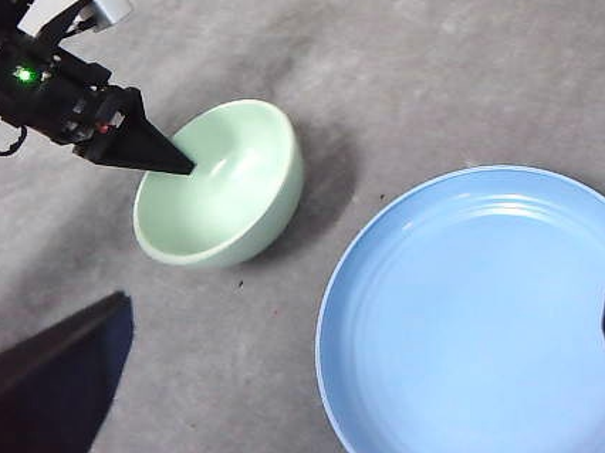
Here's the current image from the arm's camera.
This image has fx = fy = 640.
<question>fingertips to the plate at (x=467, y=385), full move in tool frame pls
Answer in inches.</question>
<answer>2.2 inches right, 6.9 inches down and 7.1 inches forward</answer>
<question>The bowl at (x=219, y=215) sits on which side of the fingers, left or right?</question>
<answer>left</answer>
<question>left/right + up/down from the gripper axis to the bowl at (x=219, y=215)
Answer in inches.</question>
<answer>4.6 inches left and 5.9 inches down</answer>
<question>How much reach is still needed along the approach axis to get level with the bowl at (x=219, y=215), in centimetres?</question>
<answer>34.5 centimetres</answer>
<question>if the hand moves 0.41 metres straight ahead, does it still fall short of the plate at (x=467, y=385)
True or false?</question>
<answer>false</answer>
